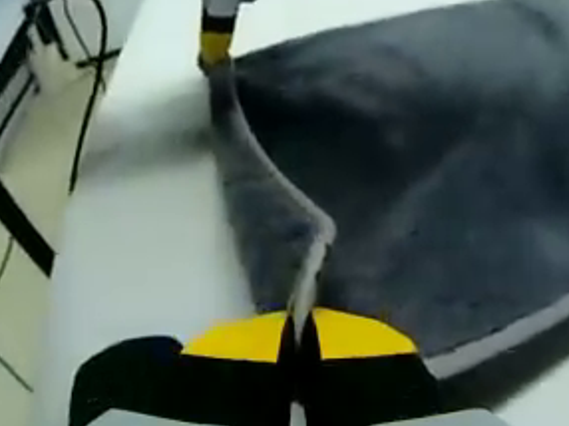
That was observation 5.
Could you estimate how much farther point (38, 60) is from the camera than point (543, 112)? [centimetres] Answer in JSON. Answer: {"value_cm": 196.5}
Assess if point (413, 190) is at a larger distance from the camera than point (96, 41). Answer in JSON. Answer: {"value": false}
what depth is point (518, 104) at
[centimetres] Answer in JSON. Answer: {"value_cm": 24.4}
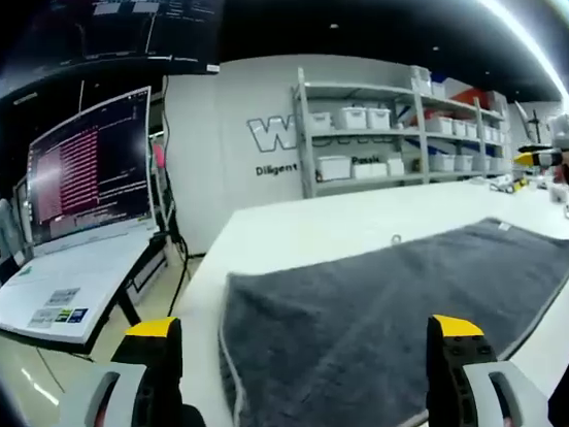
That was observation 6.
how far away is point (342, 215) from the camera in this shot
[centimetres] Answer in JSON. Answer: {"value_cm": 71.6}
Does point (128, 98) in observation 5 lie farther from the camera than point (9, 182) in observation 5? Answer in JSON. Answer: {"value": false}
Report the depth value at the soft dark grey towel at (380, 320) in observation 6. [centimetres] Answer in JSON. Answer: {"value_cm": 21.7}
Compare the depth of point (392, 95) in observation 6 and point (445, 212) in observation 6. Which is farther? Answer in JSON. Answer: {"value": "point (392, 95) in observation 6"}
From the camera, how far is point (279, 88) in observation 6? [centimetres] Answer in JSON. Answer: {"value_cm": 258.1}
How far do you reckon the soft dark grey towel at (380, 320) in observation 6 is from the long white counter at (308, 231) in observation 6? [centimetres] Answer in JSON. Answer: {"value_cm": 40.2}
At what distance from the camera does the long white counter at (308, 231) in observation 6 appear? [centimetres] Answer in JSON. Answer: {"value_cm": 61.0}
